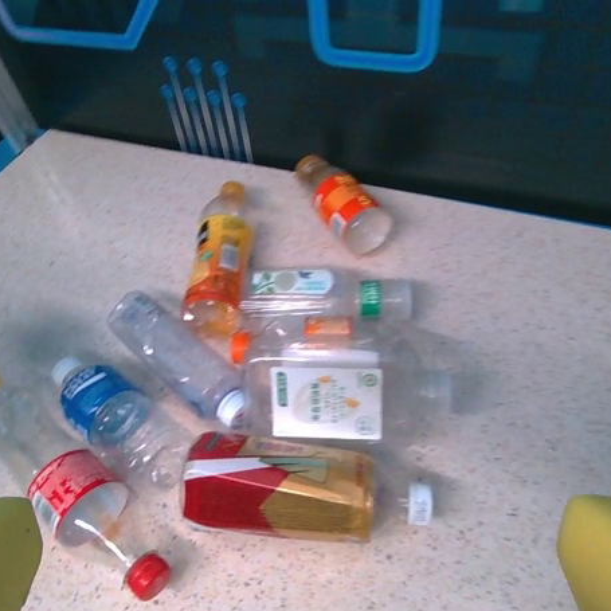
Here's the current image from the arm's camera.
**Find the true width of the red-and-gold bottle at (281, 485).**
6.7 cm

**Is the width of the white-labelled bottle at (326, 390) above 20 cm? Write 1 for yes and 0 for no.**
0

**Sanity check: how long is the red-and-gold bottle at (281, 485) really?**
18.1 cm

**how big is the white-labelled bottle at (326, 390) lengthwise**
16.2 cm

